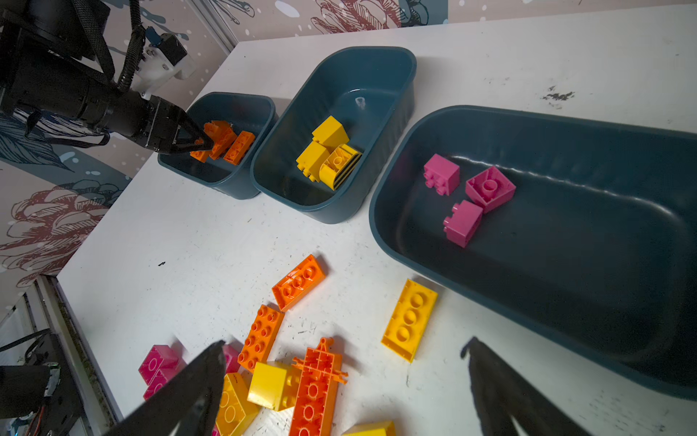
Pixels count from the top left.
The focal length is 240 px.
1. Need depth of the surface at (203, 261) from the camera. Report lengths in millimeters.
About 385 mm from the camera.
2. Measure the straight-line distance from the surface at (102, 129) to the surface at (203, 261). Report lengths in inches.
About 7.9 in.
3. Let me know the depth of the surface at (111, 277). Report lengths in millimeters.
The depth is 459 mm.
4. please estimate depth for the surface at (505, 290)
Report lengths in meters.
It's roughly 0.222 m from the lens.
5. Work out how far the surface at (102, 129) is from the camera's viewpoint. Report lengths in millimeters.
302 mm, roughly.
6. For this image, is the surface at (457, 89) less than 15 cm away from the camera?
Nope.
